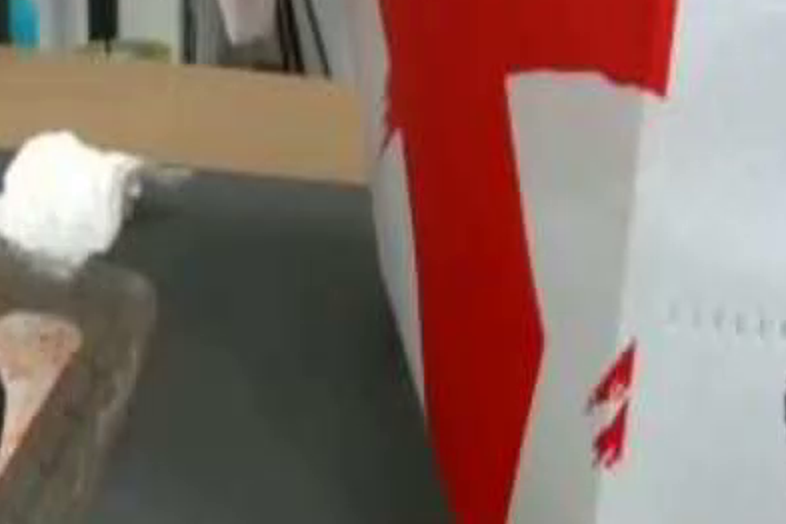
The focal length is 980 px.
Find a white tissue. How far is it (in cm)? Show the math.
Position in the image: (65, 197)
Endpoints: (4, 173), (122, 222)
Span in pixels = sqrt((122 - 4)^2 + (222 - 173)^2) = 128 px
True span ≈ 7.0 cm
Depth = focal length * true span / span in pixels = 980 * 7.0 / 128 = 53.6 cm
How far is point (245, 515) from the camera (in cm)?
32.7
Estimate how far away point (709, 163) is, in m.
0.207
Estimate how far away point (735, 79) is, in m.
0.202
